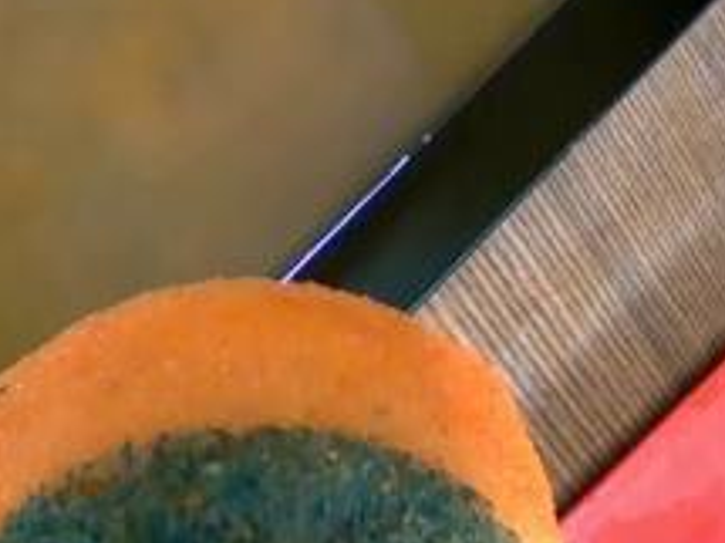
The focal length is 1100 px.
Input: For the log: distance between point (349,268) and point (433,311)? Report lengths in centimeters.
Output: 3.5 centimeters
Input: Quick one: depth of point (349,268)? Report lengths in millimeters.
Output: 217 millimeters
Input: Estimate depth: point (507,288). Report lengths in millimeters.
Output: 252 millimeters
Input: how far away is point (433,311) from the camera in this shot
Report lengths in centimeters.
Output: 24.5 centimeters
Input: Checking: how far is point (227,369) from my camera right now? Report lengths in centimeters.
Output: 7.6 centimeters
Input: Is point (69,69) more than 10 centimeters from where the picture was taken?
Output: Yes
